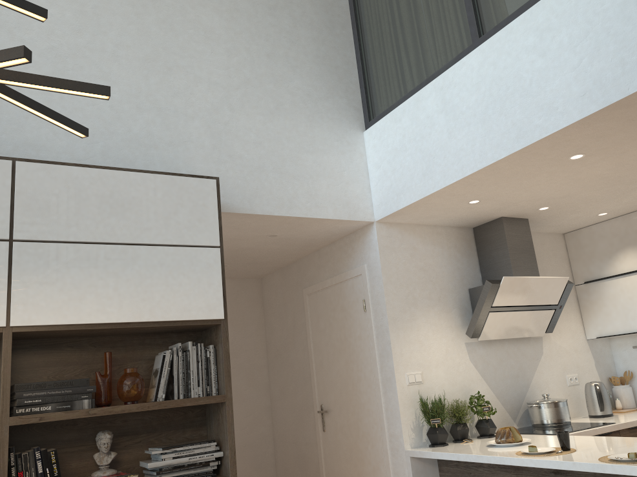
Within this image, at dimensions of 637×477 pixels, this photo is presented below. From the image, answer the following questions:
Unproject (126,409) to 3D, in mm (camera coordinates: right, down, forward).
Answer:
(-890, 792, 2659)

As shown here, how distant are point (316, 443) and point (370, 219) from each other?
6.39ft

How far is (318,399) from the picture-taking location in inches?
185

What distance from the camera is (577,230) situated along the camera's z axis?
503 cm

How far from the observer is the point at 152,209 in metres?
2.95

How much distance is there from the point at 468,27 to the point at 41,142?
254 cm

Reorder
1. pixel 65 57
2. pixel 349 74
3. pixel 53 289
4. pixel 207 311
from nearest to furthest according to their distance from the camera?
1. pixel 53 289
2. pixel 207 311
3. pixel 65 57
4. pixel 349 74

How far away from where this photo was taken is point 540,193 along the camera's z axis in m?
3.85

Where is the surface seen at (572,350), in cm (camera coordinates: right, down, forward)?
(212, 93, 479)

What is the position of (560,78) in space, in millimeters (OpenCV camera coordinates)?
(1188, -787, 2807)

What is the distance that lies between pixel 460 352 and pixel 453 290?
1.52 feet

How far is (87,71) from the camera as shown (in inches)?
131

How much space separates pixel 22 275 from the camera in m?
2.57

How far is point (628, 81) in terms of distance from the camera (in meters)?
2.51

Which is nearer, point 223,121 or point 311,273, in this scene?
point 223,121

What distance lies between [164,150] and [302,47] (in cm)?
141

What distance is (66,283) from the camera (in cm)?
266

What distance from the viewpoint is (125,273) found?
280 centimetres

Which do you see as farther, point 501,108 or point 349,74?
point 349,74

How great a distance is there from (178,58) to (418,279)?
224cm

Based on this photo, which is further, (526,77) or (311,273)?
(311,273)

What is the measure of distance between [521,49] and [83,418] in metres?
2.94

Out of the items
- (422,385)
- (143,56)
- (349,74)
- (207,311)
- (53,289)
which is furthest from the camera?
(349,74)
